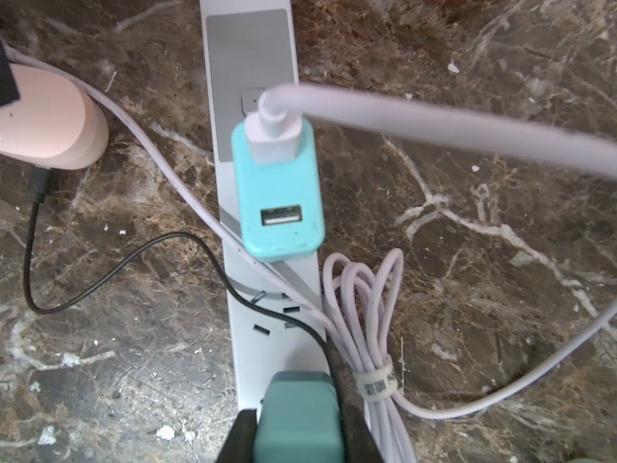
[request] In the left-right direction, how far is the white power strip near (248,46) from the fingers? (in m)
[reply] left 0.026
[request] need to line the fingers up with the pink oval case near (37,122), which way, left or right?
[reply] left
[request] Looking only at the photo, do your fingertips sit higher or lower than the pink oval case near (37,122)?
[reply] lower
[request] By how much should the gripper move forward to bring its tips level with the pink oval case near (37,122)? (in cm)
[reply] 8.4
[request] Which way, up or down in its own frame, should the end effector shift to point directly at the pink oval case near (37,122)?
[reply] up
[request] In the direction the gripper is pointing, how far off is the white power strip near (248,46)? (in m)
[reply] 0.103
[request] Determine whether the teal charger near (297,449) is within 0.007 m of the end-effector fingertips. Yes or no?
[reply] no
